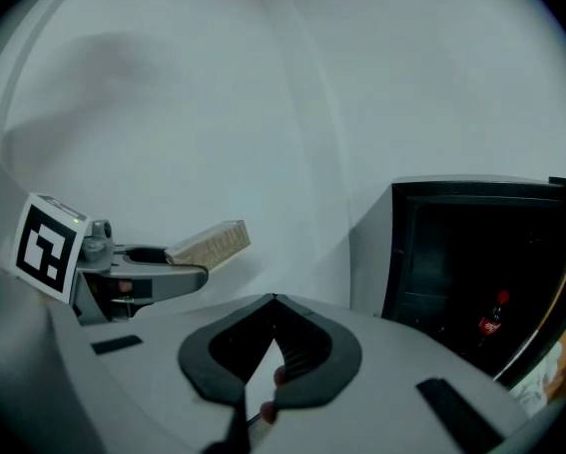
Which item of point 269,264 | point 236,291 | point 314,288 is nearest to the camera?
point 236,291

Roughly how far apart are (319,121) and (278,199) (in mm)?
347

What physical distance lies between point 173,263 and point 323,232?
58.1 cm

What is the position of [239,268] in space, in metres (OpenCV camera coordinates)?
(-0.125, 0.119, 0.412)

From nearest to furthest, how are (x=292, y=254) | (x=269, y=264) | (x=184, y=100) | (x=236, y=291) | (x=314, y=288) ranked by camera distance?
(x=184, y=100), (x=236, y=291), (x=269, y=264), (x=292, y=254), (x=314, y=288)

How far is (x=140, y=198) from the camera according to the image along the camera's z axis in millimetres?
219

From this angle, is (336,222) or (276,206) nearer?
(276,206)

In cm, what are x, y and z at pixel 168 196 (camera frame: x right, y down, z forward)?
(-23.6, -6.2, 26.1)

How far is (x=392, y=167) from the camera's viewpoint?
0.438 meters

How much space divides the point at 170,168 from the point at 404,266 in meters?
0.485

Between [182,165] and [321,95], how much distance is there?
0.548 metres

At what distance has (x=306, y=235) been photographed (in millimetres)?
622

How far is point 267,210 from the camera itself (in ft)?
1.544

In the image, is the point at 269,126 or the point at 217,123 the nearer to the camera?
the point at 217,123

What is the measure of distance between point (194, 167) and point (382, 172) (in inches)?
23.07

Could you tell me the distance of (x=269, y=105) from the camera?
17.18 inches

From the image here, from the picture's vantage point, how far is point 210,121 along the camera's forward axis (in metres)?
0.308

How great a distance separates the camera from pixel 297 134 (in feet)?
1.810

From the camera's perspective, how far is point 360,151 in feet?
1.591

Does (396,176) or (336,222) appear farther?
(336,222)

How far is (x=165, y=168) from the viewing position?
24.9cm

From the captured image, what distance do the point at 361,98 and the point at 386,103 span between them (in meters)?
0.091

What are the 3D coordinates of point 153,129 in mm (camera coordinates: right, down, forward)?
(-266, -200, 215)
